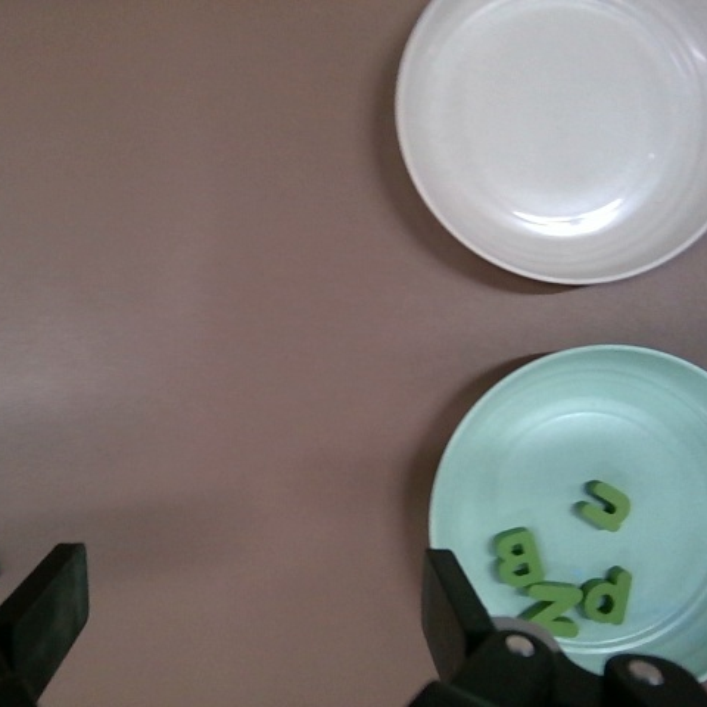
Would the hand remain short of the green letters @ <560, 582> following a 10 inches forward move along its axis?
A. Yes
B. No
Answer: B
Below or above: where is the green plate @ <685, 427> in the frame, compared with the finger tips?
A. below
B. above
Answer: B
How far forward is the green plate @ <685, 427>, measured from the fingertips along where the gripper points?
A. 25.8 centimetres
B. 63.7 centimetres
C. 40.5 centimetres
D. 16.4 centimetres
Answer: D
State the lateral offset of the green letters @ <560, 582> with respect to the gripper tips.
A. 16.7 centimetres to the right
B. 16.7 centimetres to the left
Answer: A
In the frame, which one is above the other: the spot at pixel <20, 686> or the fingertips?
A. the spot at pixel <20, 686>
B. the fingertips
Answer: B
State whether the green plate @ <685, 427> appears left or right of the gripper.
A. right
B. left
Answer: A
